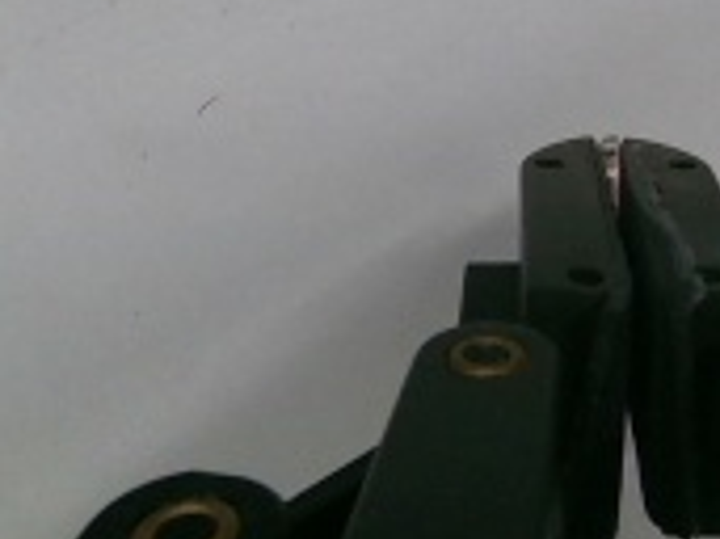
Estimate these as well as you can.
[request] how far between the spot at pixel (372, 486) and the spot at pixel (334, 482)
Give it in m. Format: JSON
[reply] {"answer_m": 0.012}
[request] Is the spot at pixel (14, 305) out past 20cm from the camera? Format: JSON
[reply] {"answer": false}
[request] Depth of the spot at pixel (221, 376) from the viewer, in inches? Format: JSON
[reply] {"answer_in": 5.2}
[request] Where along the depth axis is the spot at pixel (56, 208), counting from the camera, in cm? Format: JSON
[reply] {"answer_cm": 14.4}
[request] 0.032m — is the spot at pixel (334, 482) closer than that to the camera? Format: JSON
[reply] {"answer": false}
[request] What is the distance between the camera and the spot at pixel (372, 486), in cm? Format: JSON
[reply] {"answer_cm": 6.3}
